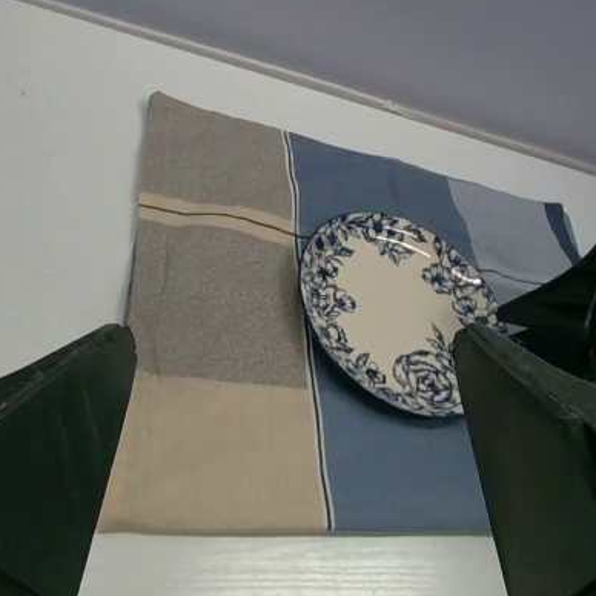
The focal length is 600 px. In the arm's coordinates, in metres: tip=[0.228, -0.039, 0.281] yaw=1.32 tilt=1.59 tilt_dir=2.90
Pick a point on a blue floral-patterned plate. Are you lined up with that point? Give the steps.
Blue floral-patterned plate: pixel (390, 292)
Spot straight below the gripper: (119, 576)
Gap right in the picture ≈ 0.195 m
Gap up in the picture ≈ 0.258 m
Picture right, in the arm's axes = (cos(yaw), sin(yaw)) = (cos(1.32), sin(1.32)) = (0.248, 0.969)
Picture up, in the arm's axes = (-sin(yaw), cos(yaw)) = (-0.969, 0.248)
Move = gap right × picture right + gap up × picture up = 0.195 × (0.248, 0.969) + 0.258 × (-0.969, 0.248) = (-0.202, 0.253) m
Goal = tip + move = (0.228, -0.039) + (-0.202, 0.253) = (0.026, 0.214) m
Distance to move = √((-0.202)² + 0.253²) = 0.324 m
Lined up (within 0.02 m)? 0.324 ≥ 0.02, so no
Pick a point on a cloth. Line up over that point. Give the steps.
Cloth: pixel (249, 438)
Spot straight below the gripper: (119, 576)
Gap right in the picture ≈ 0.070 m
Gap up in the picture ≈ 0.094 m
Picture right, in the arm's axes = (cos(yaw), sin(yaw)) = (cos(1.32), sin(1.32)) = (0.248, 0.969)
Picture up, in the arm's axes = (-sin(yaw), cos(yaw)) = (-0.969, 0.248)
Move = gap right × picture right + gap up × picture up = 0.070 × (0.248, 0.969) + 0.094 × (-0.969, 0.248) = (-0.074, 0.091) m
Goal = tip + move = (0.228, -0.039) + (-0.074, 0.091) = (0.154, 0.052) m
Distance to move = √((-0.074)² + 0.091²) = 0.117 m
Lined up already (within 0.02 m)? 0.117 ≥ 0.02, so no
